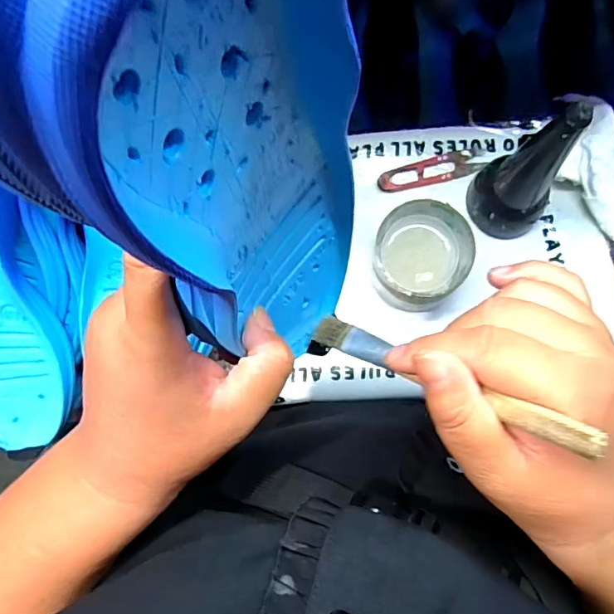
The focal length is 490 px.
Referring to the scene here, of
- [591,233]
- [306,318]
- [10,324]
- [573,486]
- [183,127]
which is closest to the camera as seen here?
[183,127]

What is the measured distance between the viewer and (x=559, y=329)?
0.185 meters

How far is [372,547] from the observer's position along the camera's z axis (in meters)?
0.180

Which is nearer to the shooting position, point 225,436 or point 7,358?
point 225,436

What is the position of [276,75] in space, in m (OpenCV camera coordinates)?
(-0.007, -0.058, 0.137)

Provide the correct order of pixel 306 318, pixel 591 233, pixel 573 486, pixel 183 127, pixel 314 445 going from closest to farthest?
pixel 183 127 < pixel 573 486 < pixel 306 318 < pixel 314 445 < pixel 591 233

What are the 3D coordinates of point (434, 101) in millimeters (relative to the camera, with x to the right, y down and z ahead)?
(140, -216, 561)

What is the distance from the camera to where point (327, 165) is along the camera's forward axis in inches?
8.09

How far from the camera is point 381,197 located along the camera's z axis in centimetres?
47.3

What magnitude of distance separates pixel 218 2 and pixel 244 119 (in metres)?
0.031

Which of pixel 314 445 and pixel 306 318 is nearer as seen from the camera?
pixel 306 318

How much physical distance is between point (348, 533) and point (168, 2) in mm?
173

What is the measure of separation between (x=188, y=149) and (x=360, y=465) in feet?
0.710

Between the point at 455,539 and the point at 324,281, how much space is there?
15.4 centimetres

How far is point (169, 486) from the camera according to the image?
0.700 feet

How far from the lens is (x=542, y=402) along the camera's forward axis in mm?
166

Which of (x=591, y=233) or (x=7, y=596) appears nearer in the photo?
(x=7, y=596)

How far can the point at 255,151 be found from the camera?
151mm

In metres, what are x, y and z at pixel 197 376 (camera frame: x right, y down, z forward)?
(-0.045, 0.030, 0.201)

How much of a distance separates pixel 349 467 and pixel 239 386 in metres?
0.112

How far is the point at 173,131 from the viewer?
0.116m

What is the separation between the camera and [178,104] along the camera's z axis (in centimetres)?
11.3

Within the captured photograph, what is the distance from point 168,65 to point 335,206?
0.439ft
